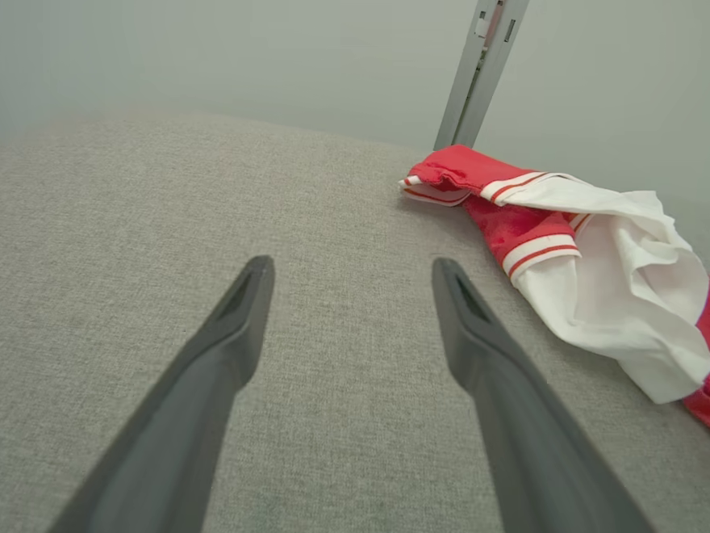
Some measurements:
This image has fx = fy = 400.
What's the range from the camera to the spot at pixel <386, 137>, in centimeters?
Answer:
Looks like 77.7 centimeters.
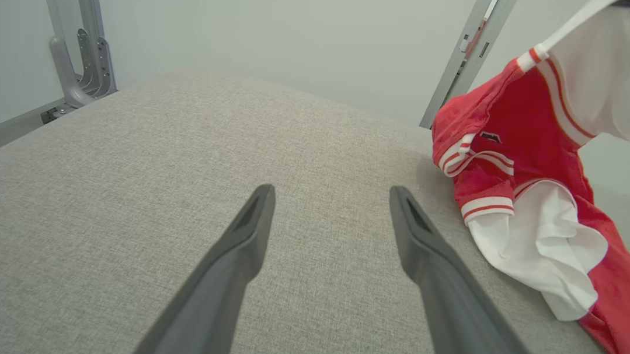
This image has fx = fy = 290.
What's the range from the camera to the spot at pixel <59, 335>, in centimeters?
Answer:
Looks like 16.2 centimeters.
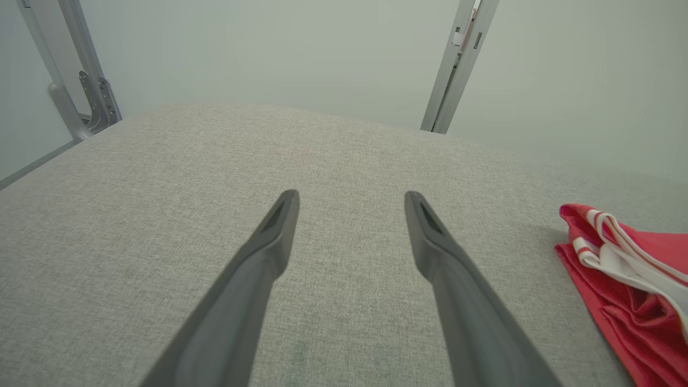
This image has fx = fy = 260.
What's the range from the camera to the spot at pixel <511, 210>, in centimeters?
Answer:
Looks like 27.7 centimeters.
